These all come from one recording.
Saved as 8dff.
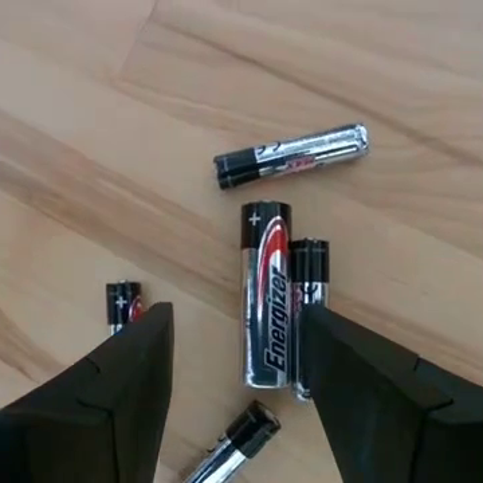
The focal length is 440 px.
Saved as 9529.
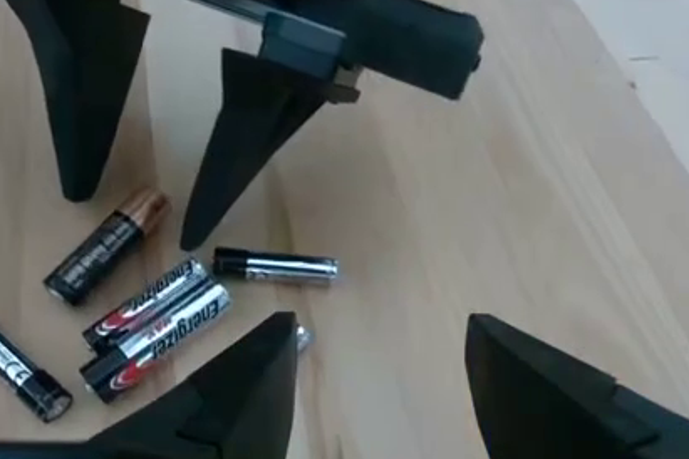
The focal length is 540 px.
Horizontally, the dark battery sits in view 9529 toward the left.
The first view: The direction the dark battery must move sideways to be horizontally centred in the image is right.
